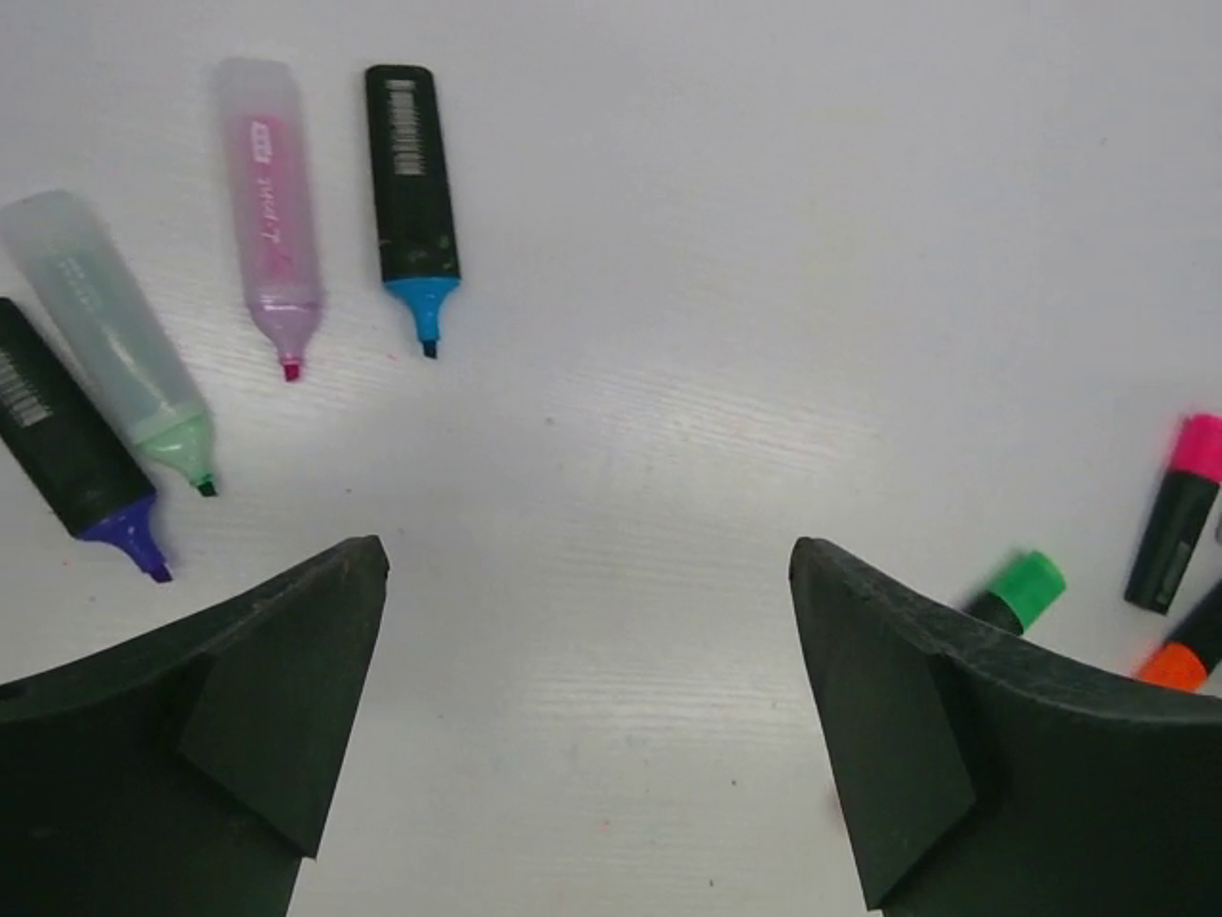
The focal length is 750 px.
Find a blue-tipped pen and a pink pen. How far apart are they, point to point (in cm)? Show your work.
Blue-tipped pen: at (415, 191), depth ≈ 25.4 cm
Pink pen: at (268, 201), depth ≈ 24.1 cm
Gap in the image plane ≈ 4.5 cm
Depth gap = 25.4 - 24.1 = 1.3 cm
Distance = sqrt(gap in the image plane^2 + depth gap^2) = sqrt(4.5^2 + 1.3^2) = 4.7 cm
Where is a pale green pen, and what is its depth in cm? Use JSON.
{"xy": [115, 335], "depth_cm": 23.4}
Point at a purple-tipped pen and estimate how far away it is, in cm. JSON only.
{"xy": [67, 449], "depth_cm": 22.8}
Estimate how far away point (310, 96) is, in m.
0.253
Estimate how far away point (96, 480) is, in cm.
23.0
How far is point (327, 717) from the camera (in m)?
0.121
